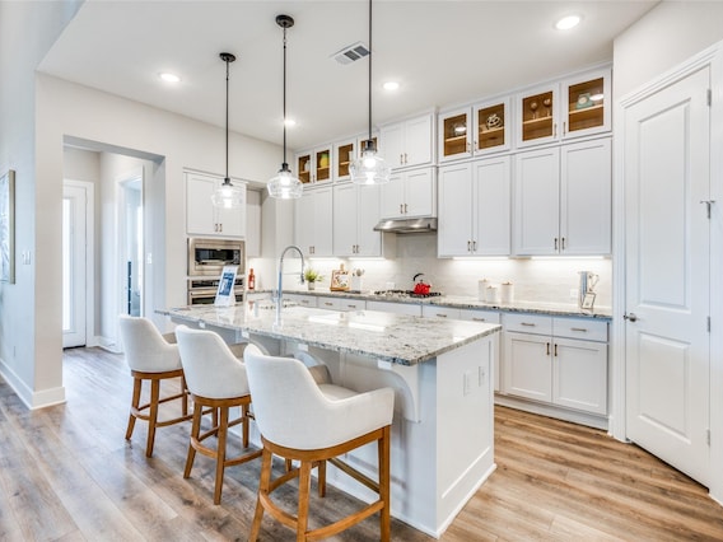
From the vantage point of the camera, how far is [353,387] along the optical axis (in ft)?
7.17

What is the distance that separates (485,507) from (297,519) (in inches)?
41.4

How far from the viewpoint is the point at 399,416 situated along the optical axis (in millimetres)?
1972

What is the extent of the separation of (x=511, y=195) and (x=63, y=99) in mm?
4216

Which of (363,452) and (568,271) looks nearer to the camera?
(363,452)

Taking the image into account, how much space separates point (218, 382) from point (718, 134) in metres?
2.99

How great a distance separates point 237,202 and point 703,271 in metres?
3.26

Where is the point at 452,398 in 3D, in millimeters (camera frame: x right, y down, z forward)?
(454, 638, 1975)

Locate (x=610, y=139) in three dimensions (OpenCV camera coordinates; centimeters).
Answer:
(201, -107, 319)

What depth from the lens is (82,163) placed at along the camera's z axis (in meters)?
5.97

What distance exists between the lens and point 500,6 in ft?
8.36

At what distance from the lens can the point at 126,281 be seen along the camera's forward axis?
559cm

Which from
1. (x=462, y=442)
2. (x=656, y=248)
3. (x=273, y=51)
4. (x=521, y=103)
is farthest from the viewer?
(x=521, y=103)

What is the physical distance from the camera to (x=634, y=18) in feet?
8.68

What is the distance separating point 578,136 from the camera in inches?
131

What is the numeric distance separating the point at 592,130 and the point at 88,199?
6.64m

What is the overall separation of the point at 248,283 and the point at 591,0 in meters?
4.61

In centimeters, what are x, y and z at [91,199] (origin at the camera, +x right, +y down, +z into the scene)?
(-410, -109, 605)

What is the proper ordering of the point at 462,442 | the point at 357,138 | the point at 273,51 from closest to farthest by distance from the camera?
the point at 462,442 < the point at 273,51 < the point at 357,138

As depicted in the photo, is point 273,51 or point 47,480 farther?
point 273,51

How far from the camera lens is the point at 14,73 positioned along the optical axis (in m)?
4.14

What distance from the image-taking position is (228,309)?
3.06 m

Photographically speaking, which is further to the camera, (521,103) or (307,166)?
(307,166)
